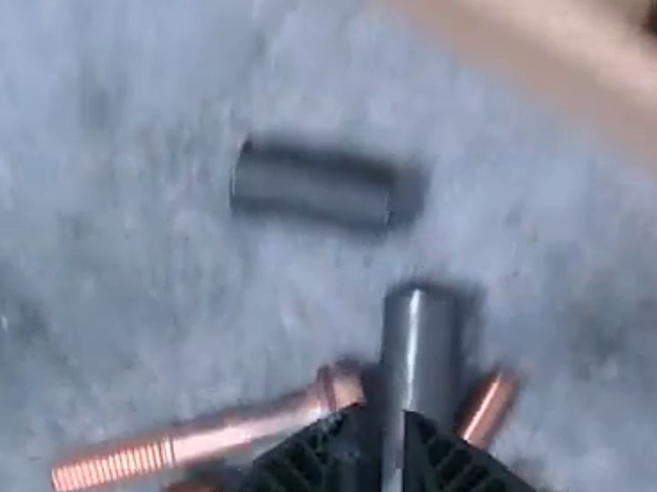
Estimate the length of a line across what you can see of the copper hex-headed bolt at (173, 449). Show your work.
Actual span: about 7.3 cm
Edges: (56, 490), (360, 385)
Span in the image = sqrt((360 - 56)^2 + (490 - 385)^2) = 322 px
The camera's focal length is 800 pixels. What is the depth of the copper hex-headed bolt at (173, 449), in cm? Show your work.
Distance from the camera = focal length * actual span / span in the image = 800 * 7.3 / 322 = 18.1 cm
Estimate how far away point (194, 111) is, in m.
0.184
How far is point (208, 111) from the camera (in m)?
0.184
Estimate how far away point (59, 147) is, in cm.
18.2
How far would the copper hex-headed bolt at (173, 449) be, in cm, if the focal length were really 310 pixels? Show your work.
Distance from the camera = focal length * actual span / span in the image = 310 * 7.3 / 322 = 7.0 cm
